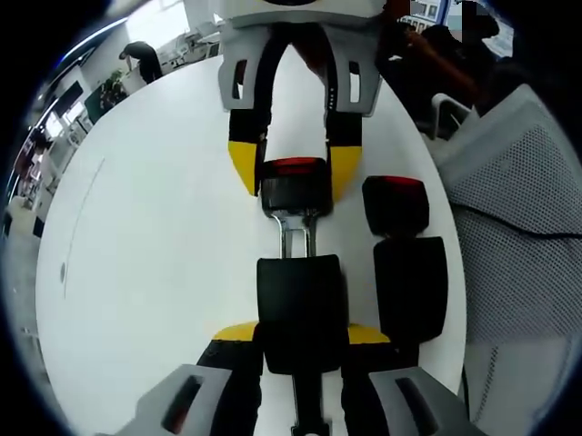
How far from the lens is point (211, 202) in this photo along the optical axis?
0.159 m

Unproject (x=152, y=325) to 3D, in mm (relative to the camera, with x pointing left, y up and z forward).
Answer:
(130, -84, 119)

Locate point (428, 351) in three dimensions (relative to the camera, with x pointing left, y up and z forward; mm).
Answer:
(-107, -100, 109)

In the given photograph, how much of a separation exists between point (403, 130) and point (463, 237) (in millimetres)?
149

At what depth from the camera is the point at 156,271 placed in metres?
0.137

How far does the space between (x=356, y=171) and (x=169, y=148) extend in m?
0.228

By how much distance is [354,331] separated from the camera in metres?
0.089

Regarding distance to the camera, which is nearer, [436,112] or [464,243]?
[464,243]

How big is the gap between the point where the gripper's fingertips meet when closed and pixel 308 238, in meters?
0.060

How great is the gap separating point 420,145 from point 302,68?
0.834 feet

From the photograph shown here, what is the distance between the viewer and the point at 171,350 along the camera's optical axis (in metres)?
0.112

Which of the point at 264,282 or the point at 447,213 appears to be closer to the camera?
the point at 264,282

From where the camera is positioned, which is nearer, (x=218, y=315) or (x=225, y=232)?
(x=218, y=315)

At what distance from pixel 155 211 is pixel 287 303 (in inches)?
6.54

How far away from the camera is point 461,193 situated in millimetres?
158

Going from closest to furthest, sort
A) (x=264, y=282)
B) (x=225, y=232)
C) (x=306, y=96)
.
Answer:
(x=264, y=282), (x=225, y=232), (x=306, y=96)

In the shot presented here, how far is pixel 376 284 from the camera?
0.131m

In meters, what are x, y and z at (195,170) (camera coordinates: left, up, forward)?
(0.109, 0.064, 0.174)

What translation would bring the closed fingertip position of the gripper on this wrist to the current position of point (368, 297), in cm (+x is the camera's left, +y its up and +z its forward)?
(-4.7, 1.0, 1.3)

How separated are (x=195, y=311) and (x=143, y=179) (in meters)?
0.178

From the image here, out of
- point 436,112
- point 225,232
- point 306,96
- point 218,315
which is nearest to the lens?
point 218,315

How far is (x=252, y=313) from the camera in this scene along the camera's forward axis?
0.414 ft

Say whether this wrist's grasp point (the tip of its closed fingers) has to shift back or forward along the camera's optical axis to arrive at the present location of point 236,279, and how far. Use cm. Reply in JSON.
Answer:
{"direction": "forward", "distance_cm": 2.0}

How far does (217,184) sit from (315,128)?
0.393 feet

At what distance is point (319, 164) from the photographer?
0.446 feet

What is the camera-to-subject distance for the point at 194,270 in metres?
0.138

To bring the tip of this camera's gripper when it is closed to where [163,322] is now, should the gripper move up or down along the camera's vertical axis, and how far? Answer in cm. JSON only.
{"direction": "down", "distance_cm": 1.9}
